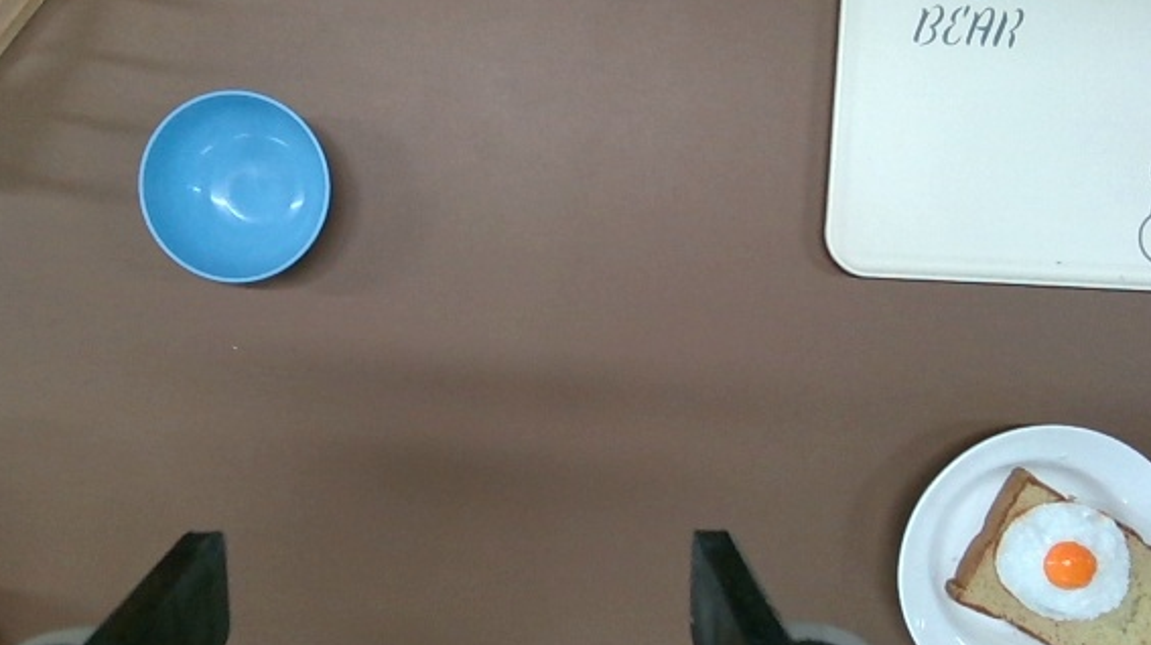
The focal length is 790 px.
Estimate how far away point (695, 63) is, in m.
0.59
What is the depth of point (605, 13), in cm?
59.4
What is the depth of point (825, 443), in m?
0.61
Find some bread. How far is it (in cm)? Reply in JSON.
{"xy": [1117, 641], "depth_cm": 54.1}
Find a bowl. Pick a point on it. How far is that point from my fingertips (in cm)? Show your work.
Where the fingertips would meet: at (462, 547), depth: about 16.4 cm
Bowl: at (232, 165), depth: about 58.3 cm
Ahead = object depth - fingertip depth = 58.3 - 16.4 = 41.9 cm
Right of the fingertips: about -19.7 cm
Down from the fingertips: about -12.5 cm
Distance = sqrt(ahead^2 + right^2 + down^2) = sqrt(41.9^2 + (-19.7)^2 + (-12.5)^2) = 48.0 cm
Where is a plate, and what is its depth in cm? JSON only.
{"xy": [1089, 465], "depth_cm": 58.6}
